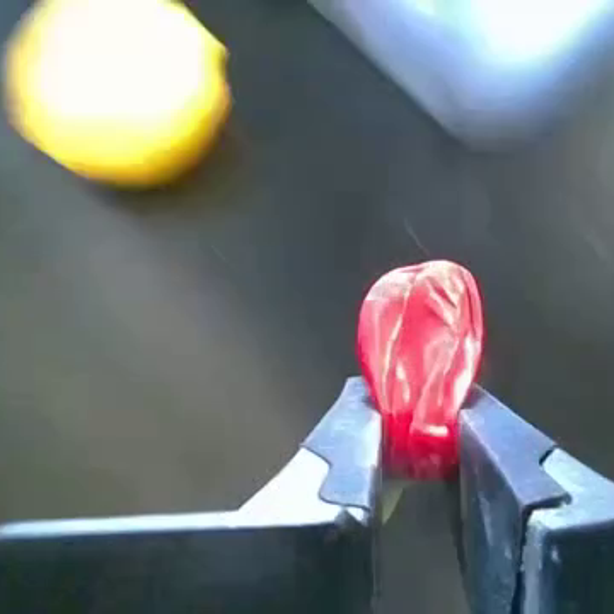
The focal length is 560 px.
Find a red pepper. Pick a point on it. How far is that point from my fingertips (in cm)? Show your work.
Where the fingertips would meet: pixel (424, 403), depth ≈ 10.9 cm
Red pepper: pixel (420, 318), depth ≈ 10.2 cm
Ahead = object depth − fingertip depth = 10.2 − 10.9 = -0.7 cm
Right of the fingertips ≈ -0.1 cm
Down from the fingertips ≈ -1.7 cm
Total distance = √(ahead² + right² + down²) = √((-0.7)² + (-0.1)² + (-1.7)²) = 1.8 cm
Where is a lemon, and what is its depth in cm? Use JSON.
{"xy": [116, 86], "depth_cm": 18.1}
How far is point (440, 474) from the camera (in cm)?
9.2
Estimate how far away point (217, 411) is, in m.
0.192
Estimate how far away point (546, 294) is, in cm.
20.1
